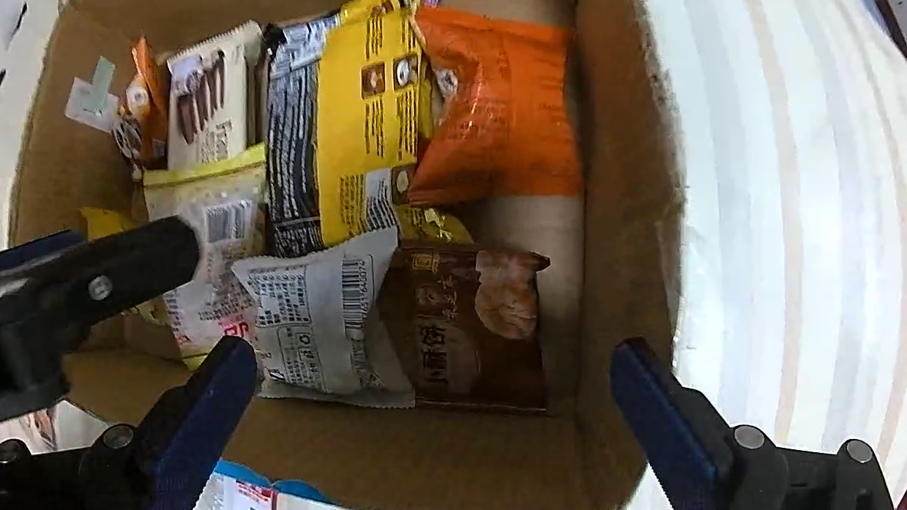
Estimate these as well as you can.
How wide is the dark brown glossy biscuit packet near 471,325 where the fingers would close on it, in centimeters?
8 cm.
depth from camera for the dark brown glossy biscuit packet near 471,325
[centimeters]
21 cm.
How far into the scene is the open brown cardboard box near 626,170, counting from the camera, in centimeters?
16 cm.
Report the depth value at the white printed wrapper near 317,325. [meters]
0.21 m.
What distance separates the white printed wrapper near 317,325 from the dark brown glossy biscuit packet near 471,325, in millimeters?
75 mm.
